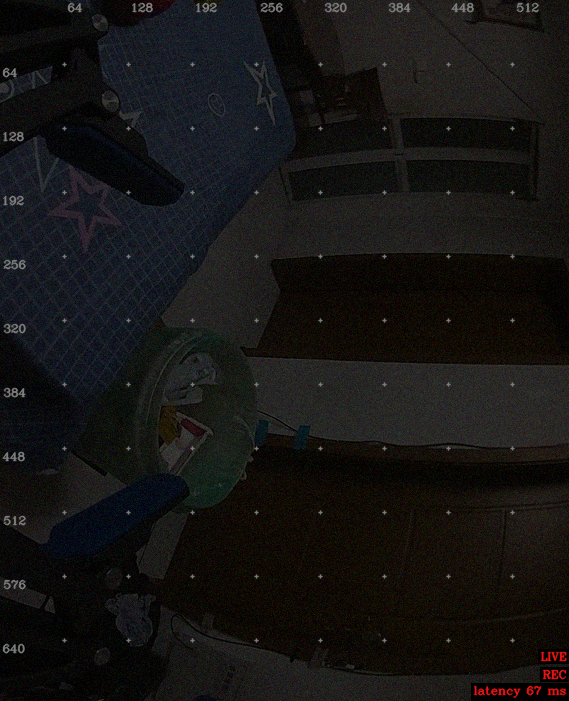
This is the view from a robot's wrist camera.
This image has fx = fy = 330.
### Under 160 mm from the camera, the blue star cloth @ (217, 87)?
no

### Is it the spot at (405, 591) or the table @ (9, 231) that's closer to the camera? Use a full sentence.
Between the spot at (405, 591) and the table @ (9, 231), the one closer to the camera is the table @ (9, 231).

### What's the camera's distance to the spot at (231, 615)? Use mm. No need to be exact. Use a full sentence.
Measured from the camera, the spot at (231, 615) is 1140 mm away.

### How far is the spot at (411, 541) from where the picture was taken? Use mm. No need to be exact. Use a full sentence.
The estimated depth of the spot at (411, 541) from the camera is 1204 mm.

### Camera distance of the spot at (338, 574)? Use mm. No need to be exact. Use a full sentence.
The estimated depth of the spot at (338, 574) from the camera is 1189 mm.

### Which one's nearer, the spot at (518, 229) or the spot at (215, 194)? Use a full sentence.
The nearer to the camera, of the spot at (518, 229) and the spot at (215, 194), is the spot at (215, 194).

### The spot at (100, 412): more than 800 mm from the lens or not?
no

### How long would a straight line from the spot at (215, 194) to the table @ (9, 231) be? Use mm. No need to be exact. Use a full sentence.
From the spot at (215, 194) to the table @ (9, 231) it is 265 mm.

